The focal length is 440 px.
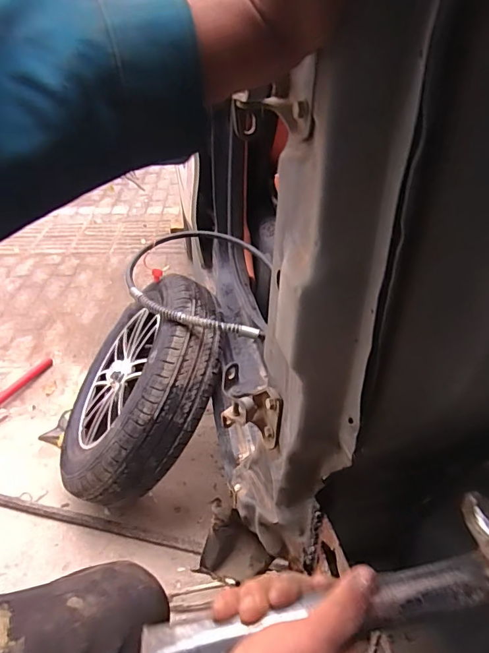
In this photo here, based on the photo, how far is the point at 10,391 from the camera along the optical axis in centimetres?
140.7

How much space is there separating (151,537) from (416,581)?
2.402 feet

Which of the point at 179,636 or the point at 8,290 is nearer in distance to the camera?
the point at 179,636

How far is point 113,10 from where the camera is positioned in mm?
235

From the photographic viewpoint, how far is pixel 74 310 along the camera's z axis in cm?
178.3

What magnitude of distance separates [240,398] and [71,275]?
5.560ft

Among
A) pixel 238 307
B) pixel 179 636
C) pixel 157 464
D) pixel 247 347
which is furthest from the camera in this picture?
pixel 238 307

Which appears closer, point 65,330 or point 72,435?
point 72,435

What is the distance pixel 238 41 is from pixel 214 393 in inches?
25.87

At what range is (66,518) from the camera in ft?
3.198

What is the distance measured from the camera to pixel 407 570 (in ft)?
1.080

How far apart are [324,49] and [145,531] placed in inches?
36.78

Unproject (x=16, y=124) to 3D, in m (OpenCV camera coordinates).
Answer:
(-0.112, -0.100, 0.218)

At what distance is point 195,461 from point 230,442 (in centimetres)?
43.8

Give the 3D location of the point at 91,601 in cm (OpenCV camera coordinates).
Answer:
(-17.3, 31.1, 50.0)

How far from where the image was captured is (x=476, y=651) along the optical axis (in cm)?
49.5

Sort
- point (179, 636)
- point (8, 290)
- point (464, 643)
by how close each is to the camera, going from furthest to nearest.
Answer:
1. point (8, 290)
2. point (464, 643)
3. point (179, 636)

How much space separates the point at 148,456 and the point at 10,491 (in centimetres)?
48.2

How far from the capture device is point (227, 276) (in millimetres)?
1109

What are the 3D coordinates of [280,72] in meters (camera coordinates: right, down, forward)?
(0.023, -0.166, 0.288)

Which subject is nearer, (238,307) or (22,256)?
(238,307)

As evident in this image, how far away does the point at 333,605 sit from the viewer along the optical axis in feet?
0.948

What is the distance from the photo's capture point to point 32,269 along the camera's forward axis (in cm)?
202.3
